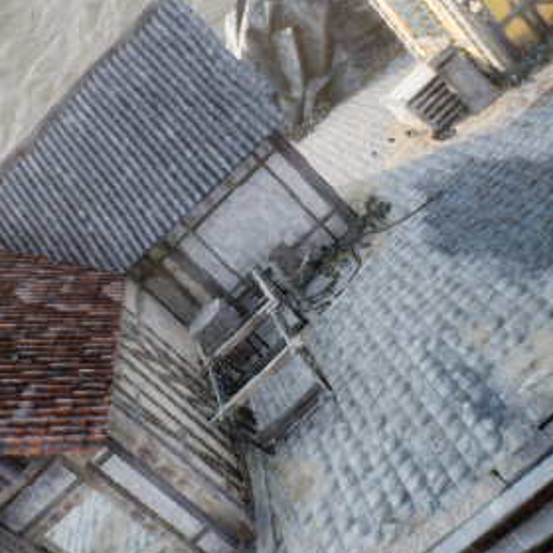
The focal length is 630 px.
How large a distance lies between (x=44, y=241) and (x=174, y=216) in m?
3.00

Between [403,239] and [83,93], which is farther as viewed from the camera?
[83,93]

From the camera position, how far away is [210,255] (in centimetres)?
1295

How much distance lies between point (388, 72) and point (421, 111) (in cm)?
593

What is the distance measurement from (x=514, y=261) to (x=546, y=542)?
392 centimetres

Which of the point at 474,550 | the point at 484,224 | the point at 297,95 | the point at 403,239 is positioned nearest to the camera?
the point at 474,550

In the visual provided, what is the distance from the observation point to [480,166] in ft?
38.2

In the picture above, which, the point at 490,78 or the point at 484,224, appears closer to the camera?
the point at 484,224

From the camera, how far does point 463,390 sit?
8.25 metres

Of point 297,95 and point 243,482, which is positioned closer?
point 243,482

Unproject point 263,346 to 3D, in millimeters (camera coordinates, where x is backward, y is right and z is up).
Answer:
(-12377, -311, -1309)

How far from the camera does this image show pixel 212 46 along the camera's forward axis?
39.3ft

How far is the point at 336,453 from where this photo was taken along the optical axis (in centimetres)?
903

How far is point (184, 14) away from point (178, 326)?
631cm

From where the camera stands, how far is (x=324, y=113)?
2047cm

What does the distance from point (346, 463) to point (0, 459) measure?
14.5ft

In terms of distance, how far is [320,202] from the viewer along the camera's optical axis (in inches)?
512

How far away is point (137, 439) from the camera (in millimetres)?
8027

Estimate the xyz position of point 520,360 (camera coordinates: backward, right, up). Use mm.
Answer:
(-7952, 2827, -953)

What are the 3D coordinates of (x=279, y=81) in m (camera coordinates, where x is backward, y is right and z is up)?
(-21.41, 0.02, 6.73)

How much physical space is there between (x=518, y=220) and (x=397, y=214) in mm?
3042

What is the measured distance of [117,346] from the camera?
31.2 ft

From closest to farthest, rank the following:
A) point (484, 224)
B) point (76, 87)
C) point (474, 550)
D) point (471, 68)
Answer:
point (474, 550) → point (484, 224) → point (76, 87) → point (471, 68)
